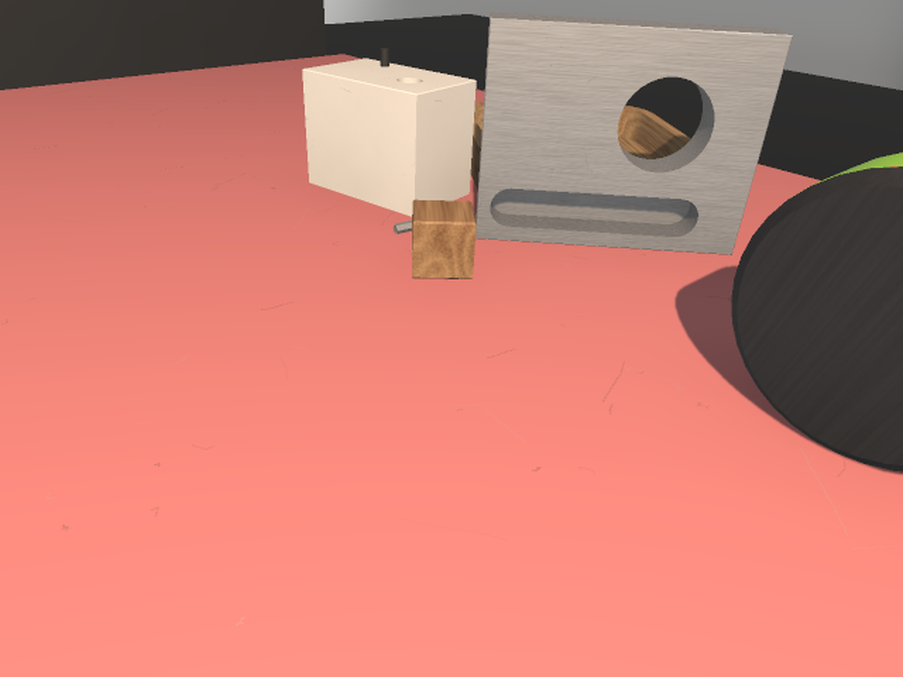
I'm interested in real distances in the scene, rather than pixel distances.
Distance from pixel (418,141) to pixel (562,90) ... 7.4 centimeters
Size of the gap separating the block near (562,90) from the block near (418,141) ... 2.7 centimeters
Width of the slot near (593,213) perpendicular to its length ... 1.9 centimeters
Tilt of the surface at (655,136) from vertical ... 0°
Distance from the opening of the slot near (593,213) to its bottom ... 1.6 centimeters
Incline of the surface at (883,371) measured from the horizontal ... 90°
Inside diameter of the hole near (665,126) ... 4.1 centimeters
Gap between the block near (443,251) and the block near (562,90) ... 1.9 centimeters
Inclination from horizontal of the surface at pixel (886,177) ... 48°
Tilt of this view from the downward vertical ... 59°
